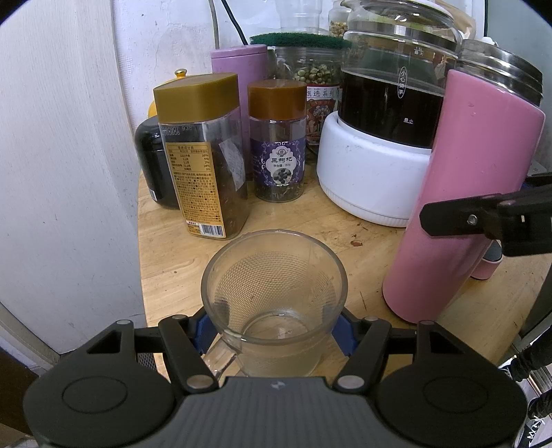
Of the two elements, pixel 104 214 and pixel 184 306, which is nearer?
pixel 184 306

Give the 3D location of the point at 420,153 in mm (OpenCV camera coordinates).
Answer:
(137, -86, 206)

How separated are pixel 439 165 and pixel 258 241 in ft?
0.354

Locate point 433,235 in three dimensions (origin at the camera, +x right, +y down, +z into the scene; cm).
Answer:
(8.7, -0.5, 12.5)

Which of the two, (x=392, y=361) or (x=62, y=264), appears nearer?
(x=392, y=361)

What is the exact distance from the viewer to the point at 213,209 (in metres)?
0.232

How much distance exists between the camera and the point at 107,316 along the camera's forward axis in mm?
688

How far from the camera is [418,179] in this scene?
0.215m

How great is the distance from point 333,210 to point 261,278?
0.575ft

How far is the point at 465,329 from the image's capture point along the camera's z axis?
176 mm

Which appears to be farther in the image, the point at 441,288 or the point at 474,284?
the point at 474,284

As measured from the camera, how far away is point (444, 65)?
0.151 m

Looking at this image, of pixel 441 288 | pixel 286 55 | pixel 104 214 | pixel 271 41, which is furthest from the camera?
pixel 104 214

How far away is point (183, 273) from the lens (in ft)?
0.755

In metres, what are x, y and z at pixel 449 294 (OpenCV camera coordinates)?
(0.122, 0.035, 0.150)

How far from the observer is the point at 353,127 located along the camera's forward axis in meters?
0.237

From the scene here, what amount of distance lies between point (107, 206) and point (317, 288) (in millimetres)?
516

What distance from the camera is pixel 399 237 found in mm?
261

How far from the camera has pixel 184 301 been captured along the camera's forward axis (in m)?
0.208

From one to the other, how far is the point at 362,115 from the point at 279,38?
14.8 centimetres

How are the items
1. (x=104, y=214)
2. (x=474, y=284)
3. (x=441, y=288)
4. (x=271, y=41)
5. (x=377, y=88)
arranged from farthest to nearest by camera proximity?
(x=104, y=214), (x=271, y=41), (x=474, y=284), (x=377, y=88), (x=441, y=288)

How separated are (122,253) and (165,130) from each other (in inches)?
19.57

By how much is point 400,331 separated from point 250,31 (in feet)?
1.608
